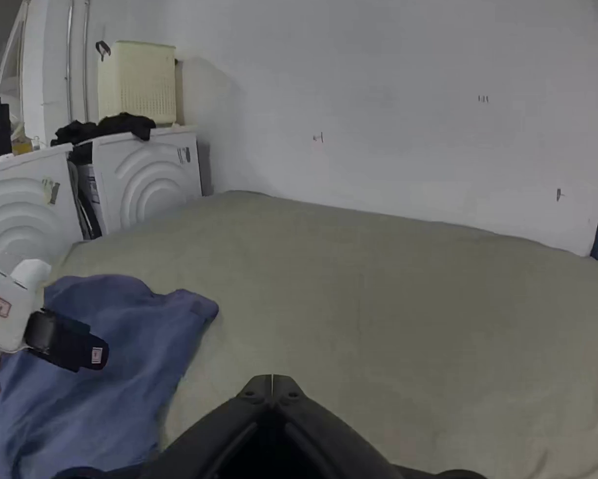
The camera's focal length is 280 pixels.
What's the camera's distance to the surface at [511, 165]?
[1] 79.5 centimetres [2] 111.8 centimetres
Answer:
[1] 79.5 centimetres
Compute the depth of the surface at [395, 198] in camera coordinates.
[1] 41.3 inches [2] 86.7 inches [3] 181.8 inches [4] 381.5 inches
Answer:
[1] 41.3 inches
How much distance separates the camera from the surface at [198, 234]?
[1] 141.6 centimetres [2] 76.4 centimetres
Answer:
[2] 76.4 centimetres
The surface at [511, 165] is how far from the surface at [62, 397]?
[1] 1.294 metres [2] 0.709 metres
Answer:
[1] 1.294 metres
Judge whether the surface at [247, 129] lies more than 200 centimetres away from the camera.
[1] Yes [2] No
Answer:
[2] No
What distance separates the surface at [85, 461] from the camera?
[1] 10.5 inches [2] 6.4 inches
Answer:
[2] 6.4 inches
